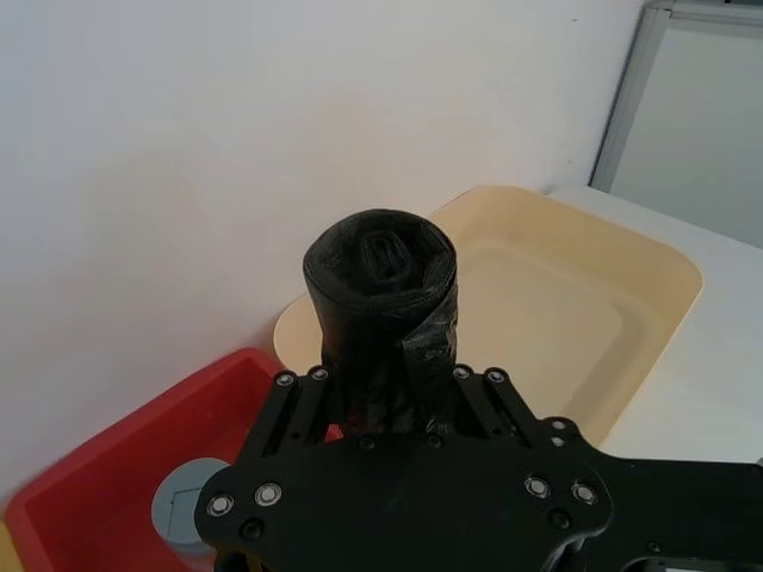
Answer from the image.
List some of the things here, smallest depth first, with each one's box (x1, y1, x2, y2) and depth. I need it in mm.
grey lidded container: [151, 458, 229, 572]; 267 mm
red plastic bin: [6, 349, 279, 572]; 317 mm
beige plastic tray: [274, 187, 702, 444]; 504 mm
whiteboard: [594, 1, 763, 247]; 623 mm

